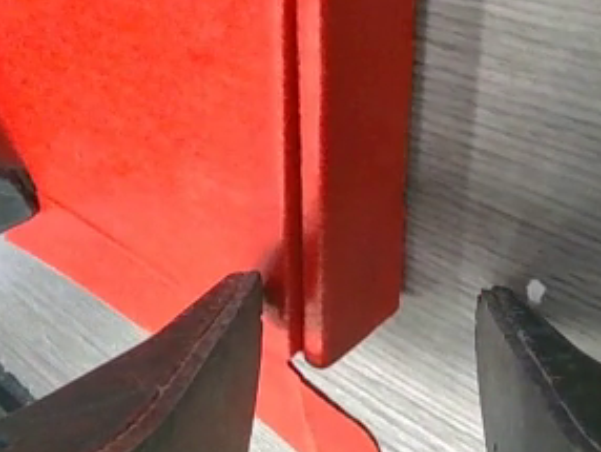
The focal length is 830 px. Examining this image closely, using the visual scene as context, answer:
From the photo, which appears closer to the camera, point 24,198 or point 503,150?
point 503,150

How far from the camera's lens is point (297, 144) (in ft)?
0.44

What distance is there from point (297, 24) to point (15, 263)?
249 mm

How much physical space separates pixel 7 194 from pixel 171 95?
80 mm

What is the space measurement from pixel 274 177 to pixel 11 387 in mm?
320

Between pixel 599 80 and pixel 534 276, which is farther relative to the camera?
pixel 534 276

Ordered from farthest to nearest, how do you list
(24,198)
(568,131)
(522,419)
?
(24,198) > (568,131) > (522,419)

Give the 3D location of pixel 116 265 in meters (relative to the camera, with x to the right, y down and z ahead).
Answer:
(-0.042, 0.009, 0.196)

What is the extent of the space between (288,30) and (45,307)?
9.58 inches

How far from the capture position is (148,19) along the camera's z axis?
5.73 inches

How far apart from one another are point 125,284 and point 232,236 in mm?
52

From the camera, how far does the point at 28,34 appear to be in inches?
7.14

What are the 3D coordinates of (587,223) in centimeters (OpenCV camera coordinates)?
(4.6, 0.0, 12.8)

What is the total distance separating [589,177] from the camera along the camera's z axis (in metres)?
0.12

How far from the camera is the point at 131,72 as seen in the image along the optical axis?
157 mm

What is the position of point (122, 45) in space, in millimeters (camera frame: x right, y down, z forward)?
(-33, -34, 155)

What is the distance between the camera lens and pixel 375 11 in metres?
0.13

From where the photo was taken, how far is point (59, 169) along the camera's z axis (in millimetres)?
198

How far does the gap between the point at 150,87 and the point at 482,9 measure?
63 mm

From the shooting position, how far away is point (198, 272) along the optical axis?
170 millimetres

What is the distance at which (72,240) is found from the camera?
0.21 m

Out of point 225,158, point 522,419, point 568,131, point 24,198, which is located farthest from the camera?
point 24,198
